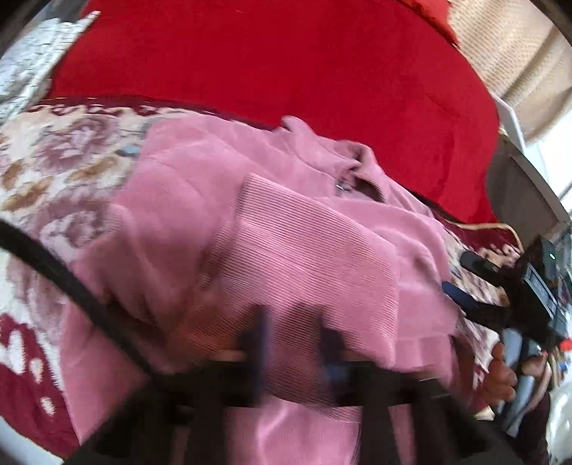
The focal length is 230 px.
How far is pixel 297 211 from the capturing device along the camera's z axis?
14.2cm

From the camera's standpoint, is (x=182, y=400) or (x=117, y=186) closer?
(x=182, y=400)

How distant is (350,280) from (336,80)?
0.414 metres

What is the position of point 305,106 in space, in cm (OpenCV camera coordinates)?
(3.4, -23.0, 38.1)

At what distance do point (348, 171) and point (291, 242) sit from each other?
0.179 metres

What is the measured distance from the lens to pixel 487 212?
0.544 metres

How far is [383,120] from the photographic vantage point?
412mm

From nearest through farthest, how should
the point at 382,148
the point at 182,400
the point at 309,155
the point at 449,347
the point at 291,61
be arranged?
the point at 182,400 → the point at 449,347 → the point at 309,155 → the point at 291,61 → the point at 382,148

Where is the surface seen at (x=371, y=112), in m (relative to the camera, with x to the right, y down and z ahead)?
(0.170, -0.246, 0.404)

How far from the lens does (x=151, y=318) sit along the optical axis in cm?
11.3

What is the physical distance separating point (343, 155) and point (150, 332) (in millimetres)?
290

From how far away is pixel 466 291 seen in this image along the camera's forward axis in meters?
0.266

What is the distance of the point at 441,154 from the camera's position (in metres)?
0.448

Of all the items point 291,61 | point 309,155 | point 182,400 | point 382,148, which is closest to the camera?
point 182,400

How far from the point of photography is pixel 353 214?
0.753ft

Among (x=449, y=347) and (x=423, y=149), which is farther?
(x=423, y=149)

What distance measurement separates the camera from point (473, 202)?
20.00 inches

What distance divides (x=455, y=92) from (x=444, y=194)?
0.970 feet

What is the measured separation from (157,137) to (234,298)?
0.181m

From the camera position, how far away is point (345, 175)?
0.269 meters

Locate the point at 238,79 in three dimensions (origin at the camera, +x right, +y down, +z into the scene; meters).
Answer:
(-0.083, -0.269, 0.339)

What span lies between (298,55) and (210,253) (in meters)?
0.419

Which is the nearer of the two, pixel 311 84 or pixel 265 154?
pixel 265 154
